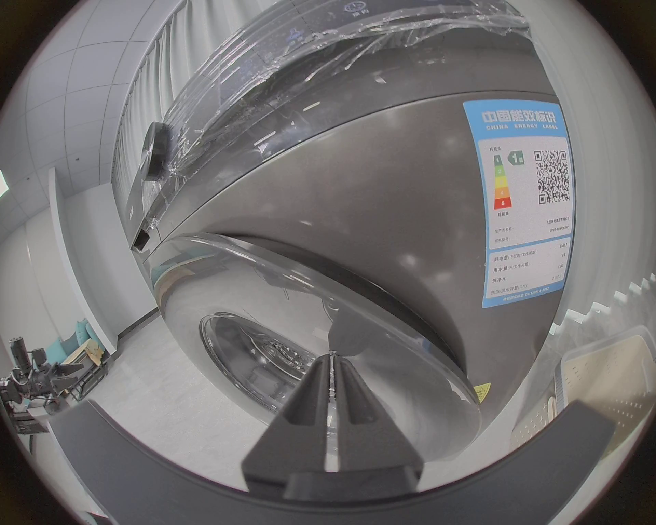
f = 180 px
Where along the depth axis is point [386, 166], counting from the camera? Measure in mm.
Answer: Somewhere near 79 millimeters.
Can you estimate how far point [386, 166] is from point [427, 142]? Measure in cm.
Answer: About 2.4 centimeters.
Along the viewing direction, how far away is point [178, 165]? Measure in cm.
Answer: I'd estimate 10.9 centimeters.
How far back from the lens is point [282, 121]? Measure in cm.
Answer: Around 8.0 centimeters.
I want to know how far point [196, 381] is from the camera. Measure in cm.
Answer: Point [196, 381] sits about 28.3 centimeters away.
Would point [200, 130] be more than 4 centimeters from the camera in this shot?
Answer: yes
